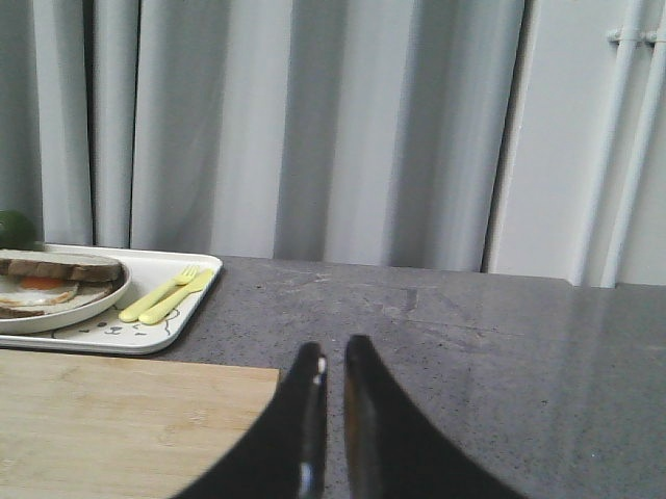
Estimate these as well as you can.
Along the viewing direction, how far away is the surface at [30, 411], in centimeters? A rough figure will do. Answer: 38
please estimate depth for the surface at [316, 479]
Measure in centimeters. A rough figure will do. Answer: 6
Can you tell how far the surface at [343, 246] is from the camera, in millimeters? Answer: 823
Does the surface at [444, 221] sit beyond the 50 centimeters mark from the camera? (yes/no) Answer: yes
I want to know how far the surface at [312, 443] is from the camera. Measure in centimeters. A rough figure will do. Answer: 7
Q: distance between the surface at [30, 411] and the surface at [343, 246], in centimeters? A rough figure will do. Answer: 52
